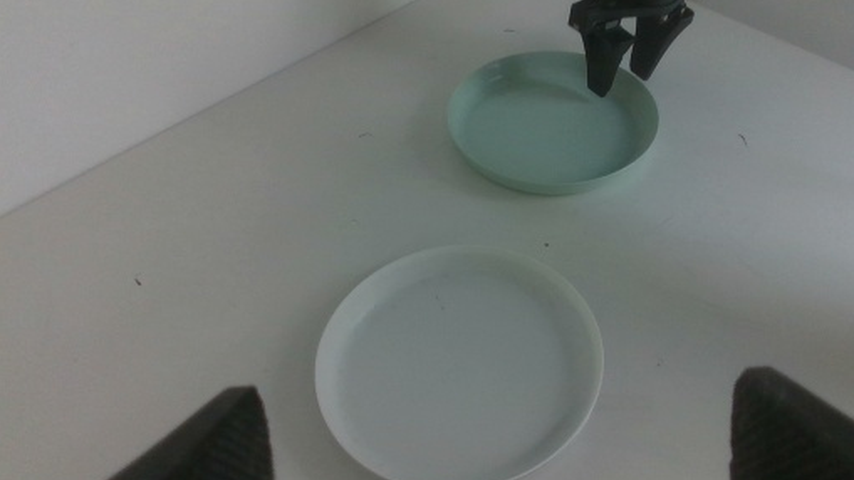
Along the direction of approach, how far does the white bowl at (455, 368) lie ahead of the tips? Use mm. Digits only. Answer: 347
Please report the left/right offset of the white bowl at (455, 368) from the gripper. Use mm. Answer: left 22
